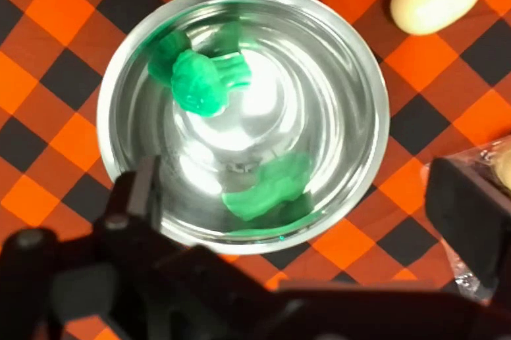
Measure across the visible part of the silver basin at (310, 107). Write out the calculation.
Physical size: about 19.7 cm
Edges: (148, 15), (341, 218)
Apparent size = sqrt((341 - 148)^2 + (218 - 15)^2) = 280 px
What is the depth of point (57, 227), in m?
0.465
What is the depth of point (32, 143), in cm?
43.5
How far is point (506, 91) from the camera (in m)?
0.394
